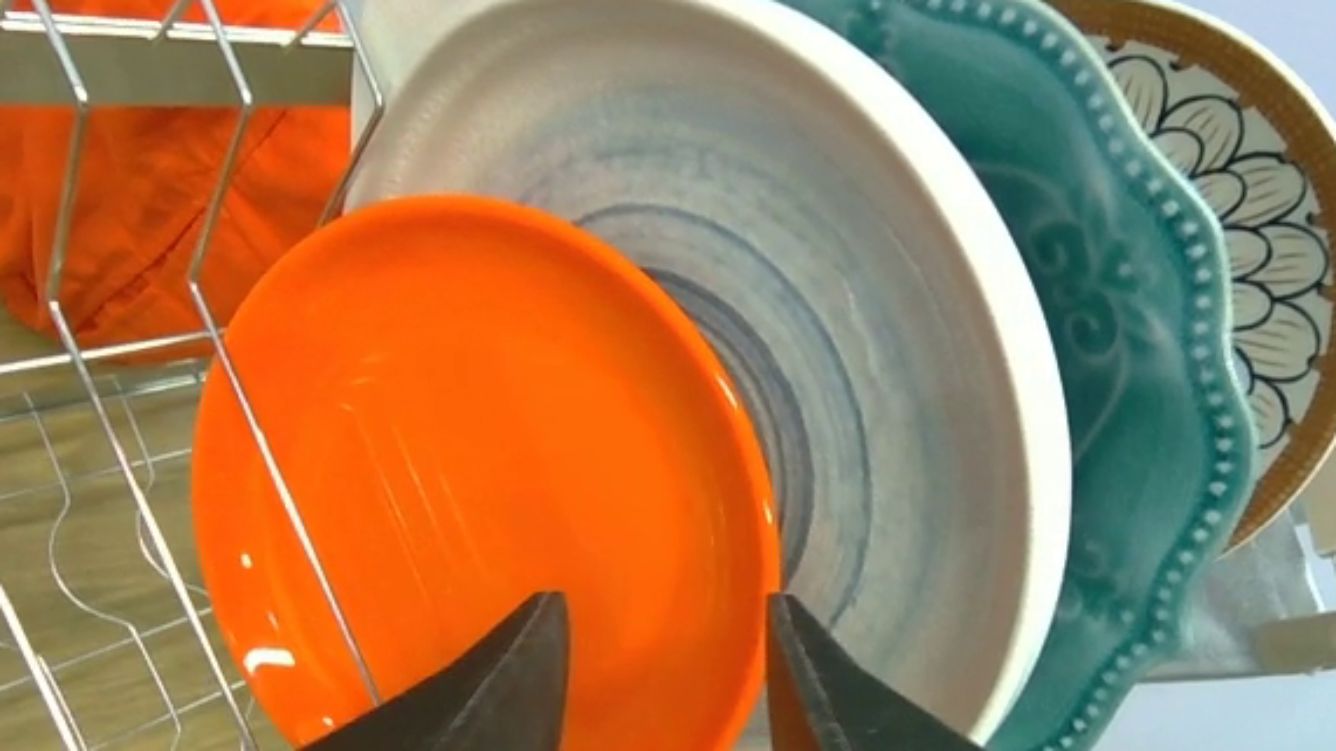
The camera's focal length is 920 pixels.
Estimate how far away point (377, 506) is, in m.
0.21
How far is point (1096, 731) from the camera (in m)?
0.19
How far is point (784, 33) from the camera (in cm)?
14.0
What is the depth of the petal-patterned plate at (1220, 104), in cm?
27.2
